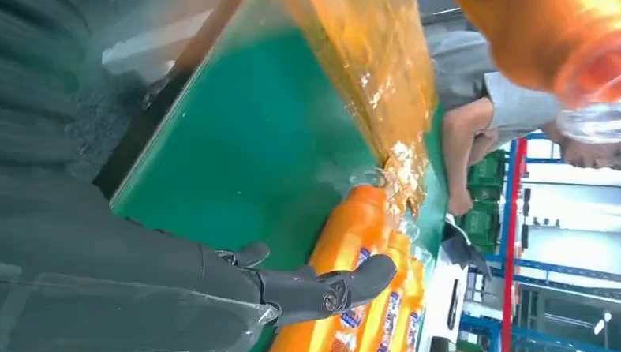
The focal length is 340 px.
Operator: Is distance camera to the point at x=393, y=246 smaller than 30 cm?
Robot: No.
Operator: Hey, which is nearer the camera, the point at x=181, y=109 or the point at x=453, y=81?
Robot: I'd say the point at x=181, y=109.
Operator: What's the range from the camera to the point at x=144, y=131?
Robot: 22.8 cm, roughly.
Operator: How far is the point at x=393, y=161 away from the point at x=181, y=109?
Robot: I get 40.4 cm.
